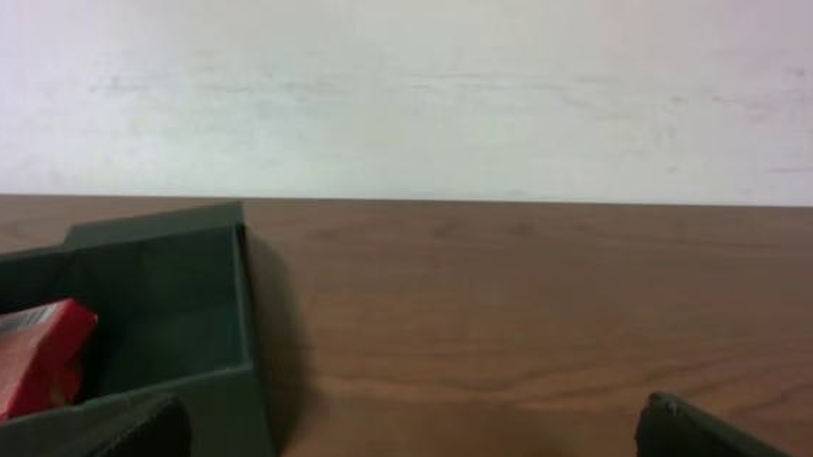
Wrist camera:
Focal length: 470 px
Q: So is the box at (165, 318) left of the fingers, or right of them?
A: left
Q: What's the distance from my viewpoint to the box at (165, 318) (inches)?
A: 15.1
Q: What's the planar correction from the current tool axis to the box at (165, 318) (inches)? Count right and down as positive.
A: (-7.8, 5.2)
